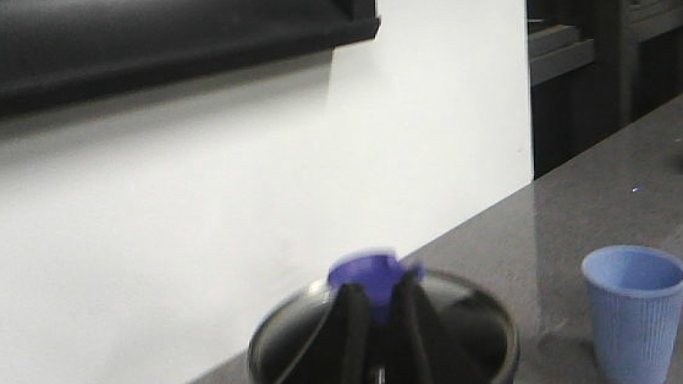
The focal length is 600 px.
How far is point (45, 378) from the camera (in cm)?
50.8
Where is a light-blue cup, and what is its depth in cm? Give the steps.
Pixel: (651, 307)
Edges: (611, 382), (640, 247)
Size in the image = sqrt((640 - 611)^2 + (382 - 247)^2) = 138 px
Real size ≈ 12.4 cm
Distance from the camera = focal length * real size / size in the image = 600 * 12.4 / 138 = 53.9 cm
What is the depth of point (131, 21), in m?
0.475
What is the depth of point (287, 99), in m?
0.632
